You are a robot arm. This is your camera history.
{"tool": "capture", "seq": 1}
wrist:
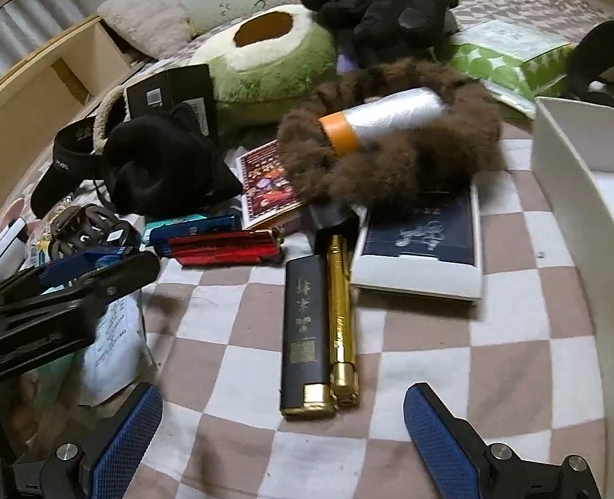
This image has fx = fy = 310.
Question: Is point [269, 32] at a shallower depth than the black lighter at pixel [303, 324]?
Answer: no

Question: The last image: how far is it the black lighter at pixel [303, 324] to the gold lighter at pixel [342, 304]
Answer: 0.8 inches

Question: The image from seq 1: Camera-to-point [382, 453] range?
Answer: 3.8 inches

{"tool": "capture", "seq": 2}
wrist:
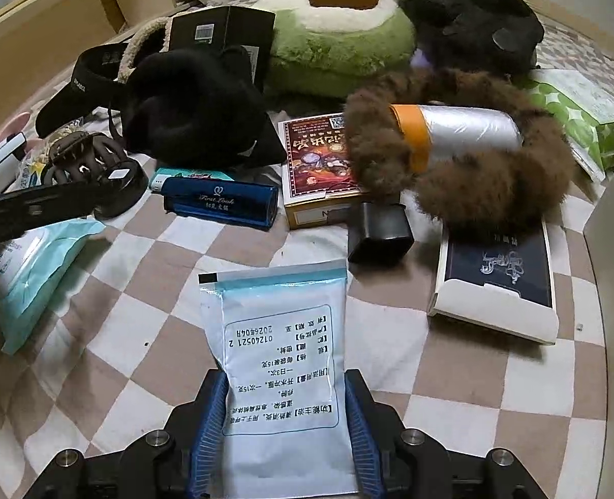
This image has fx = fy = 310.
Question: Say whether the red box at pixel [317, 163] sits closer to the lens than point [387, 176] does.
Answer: no

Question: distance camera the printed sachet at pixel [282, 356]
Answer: 4.3 inches

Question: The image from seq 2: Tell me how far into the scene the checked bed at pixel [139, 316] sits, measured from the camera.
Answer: 5.5 inches

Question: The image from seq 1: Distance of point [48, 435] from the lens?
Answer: 5.5 inches

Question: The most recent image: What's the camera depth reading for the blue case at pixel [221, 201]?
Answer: 6.7 inches

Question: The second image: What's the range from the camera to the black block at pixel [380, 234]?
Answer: 5.0 inches

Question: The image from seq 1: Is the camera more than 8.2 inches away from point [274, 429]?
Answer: no

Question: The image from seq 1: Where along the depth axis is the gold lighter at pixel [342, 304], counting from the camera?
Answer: 5.2 inches

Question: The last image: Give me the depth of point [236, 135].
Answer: 6.9 inches

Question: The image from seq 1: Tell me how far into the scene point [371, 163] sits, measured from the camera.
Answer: 5.4 inches

